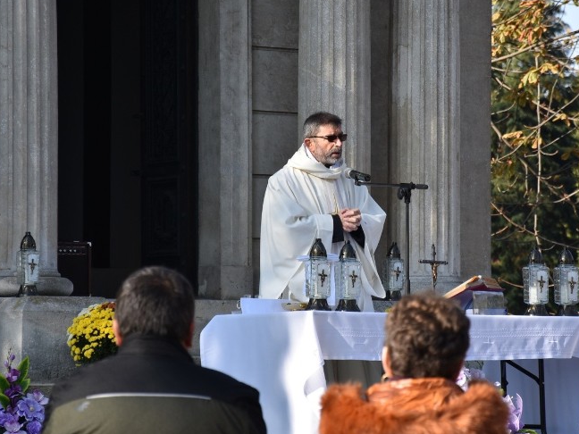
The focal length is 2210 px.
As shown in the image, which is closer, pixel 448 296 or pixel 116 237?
pixel 448 296

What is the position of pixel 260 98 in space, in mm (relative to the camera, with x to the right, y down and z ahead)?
(-259, -1055, 19701)

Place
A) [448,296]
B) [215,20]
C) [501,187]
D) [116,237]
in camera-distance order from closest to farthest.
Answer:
1. [448,296]
2. [215,20]
3. [116,237]
4. [501,187]

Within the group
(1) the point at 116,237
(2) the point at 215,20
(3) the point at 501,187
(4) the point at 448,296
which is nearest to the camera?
(4) the point at 448,296

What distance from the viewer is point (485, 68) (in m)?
21.2

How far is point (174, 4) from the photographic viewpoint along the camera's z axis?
20.3 m

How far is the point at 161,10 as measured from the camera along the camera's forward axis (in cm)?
2066

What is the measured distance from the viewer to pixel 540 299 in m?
15.0

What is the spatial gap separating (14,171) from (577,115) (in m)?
15.8

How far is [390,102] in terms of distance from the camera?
19.9 m

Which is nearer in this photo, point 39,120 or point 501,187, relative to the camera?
point 39,120

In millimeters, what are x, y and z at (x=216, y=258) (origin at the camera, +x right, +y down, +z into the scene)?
(-644, 367, 19557)

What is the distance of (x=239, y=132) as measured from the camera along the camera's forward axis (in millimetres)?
19460

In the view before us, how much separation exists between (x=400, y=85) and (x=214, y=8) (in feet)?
5.86

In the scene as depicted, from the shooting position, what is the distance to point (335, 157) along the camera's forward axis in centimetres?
1489

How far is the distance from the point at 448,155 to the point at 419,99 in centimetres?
56

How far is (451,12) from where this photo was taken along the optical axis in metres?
19.7

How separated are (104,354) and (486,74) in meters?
7.12

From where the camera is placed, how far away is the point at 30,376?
51.0 feet

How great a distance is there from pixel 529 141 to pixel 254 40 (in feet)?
38.6

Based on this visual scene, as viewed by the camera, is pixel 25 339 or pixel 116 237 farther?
pixel 116 237

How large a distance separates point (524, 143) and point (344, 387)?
24.8m

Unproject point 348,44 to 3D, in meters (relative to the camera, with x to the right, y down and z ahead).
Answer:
(0.50, -1.47, 18.77)
